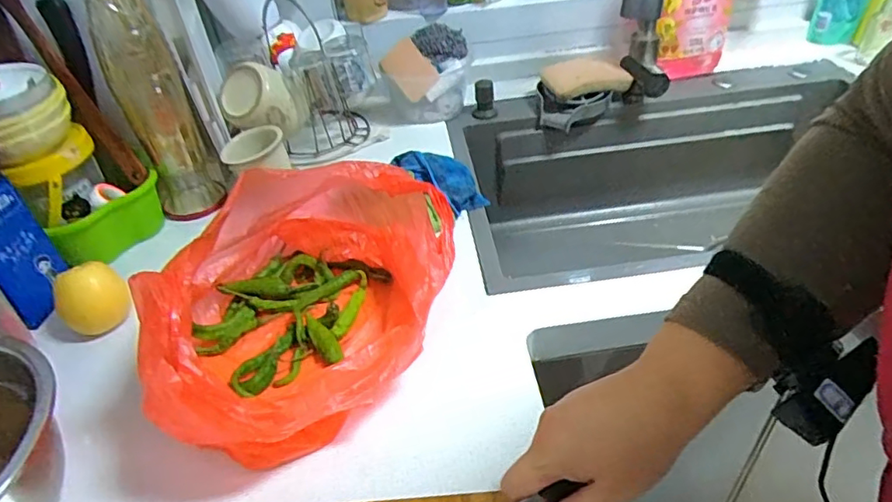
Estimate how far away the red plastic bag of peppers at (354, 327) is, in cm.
52.0
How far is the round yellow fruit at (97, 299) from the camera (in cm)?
58.0
